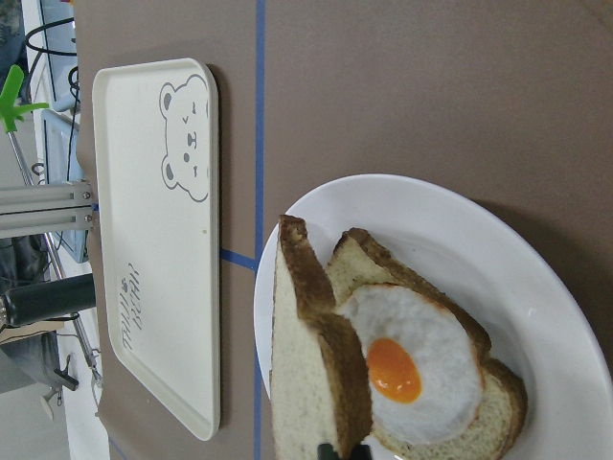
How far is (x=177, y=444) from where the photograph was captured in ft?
1.769

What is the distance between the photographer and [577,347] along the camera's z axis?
0.176 metres

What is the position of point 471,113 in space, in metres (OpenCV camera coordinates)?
(0.083, -0.058, 0.224)

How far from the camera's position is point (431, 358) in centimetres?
22.4

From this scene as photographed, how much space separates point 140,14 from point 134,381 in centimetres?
46.7

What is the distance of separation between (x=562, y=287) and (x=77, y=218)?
61.1 cm

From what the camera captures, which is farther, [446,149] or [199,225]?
[199,225]

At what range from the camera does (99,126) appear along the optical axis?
0.557 meters

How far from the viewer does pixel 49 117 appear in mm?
963

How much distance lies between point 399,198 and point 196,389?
35.7 centimetres

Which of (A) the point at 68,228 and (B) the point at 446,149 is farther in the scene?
(A) the point at 68,228

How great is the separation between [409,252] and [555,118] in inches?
3.79

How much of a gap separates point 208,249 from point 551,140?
0.308 m

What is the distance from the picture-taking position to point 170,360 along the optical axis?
519 millimetres

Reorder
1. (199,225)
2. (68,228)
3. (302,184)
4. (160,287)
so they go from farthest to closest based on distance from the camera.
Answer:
1. (68,228)
2. (160,287)
3. (199,225)
4. (302,184)

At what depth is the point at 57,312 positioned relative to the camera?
84.9cm

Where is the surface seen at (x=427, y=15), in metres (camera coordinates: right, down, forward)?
(0.063, -0.112, 0.234)

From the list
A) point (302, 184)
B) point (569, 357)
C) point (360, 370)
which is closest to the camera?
point (360, 370)

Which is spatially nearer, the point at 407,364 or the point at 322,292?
the point at 322,292

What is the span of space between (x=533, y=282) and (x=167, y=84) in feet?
1.243

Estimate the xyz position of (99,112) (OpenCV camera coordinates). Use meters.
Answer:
(-0.260, -0.145, 0.552)

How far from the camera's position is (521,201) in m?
0.212

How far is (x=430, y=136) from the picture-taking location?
24.2 centimetres
